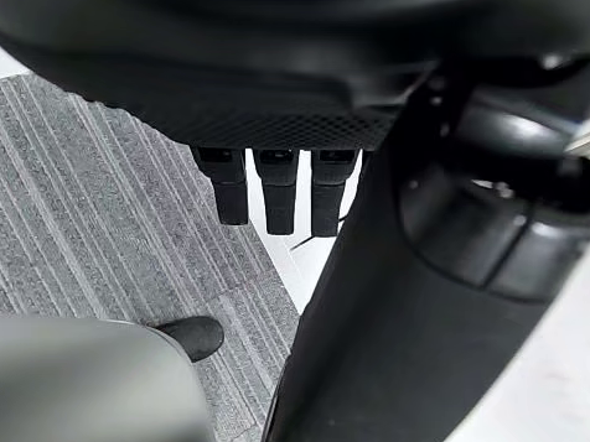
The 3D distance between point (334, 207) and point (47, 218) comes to 0.575m.
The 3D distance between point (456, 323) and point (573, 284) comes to 0.230m.
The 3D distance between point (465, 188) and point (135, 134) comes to 0.682m.
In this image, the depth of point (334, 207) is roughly 0.145m.
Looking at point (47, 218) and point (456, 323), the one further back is point (47, 218).
